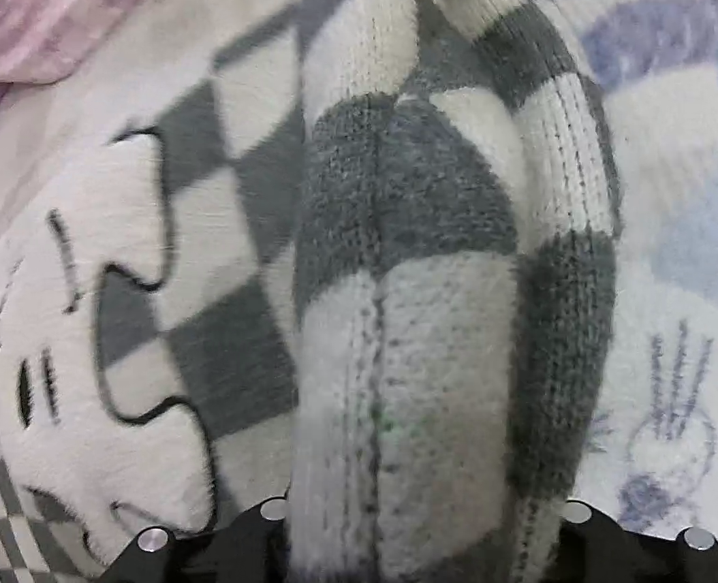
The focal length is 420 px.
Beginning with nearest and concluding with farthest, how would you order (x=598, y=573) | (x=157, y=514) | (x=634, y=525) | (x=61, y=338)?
(x=598, y=573) < (x=634, y=525) < (x=157, y=514) < (x=61, y=338)

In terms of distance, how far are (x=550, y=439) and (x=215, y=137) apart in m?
0.210

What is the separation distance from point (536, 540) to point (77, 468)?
272 millimetres

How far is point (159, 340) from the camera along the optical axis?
0.199m

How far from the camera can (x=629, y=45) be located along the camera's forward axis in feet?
0.461

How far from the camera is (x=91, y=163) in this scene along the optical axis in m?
0.256

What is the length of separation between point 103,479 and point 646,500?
0.288 meters

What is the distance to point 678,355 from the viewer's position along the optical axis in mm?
130

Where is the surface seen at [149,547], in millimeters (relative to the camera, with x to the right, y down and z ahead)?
(-45, 50, 66)

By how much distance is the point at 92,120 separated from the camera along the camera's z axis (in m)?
0.272

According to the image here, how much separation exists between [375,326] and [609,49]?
178 millimetres

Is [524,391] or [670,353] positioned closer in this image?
[524,391]

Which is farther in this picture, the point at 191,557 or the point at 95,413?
the point at 95,413

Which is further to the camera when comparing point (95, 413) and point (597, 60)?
point (95, 413)

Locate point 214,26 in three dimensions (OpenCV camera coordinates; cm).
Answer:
(-10.3, -17.8, 23.0)

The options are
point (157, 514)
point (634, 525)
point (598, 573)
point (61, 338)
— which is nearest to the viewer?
point (598, 573)

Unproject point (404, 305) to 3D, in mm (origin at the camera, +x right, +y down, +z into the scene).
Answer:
(7, 2, 65)

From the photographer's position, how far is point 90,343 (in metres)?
0.222

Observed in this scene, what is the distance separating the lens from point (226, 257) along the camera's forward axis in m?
0.191

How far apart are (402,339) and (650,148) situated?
0.491 feet

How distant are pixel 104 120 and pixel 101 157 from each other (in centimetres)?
3.7

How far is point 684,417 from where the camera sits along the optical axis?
0.126 meters

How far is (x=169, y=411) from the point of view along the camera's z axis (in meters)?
0.191
